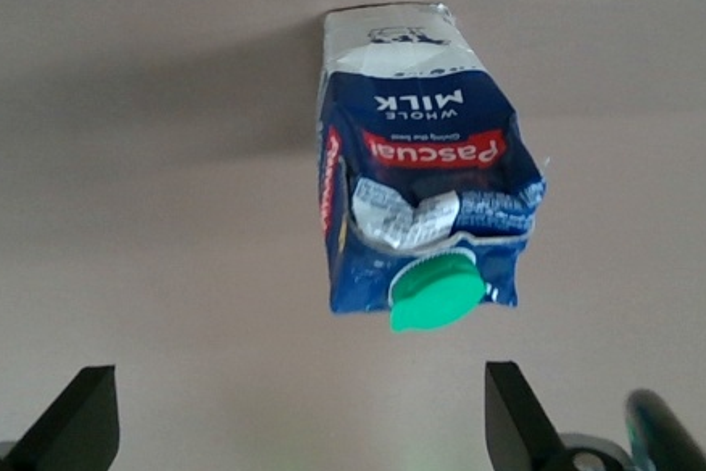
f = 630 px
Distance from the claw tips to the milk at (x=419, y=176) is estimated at 3 in.
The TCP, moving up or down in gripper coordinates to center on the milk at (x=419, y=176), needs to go 2 in up.
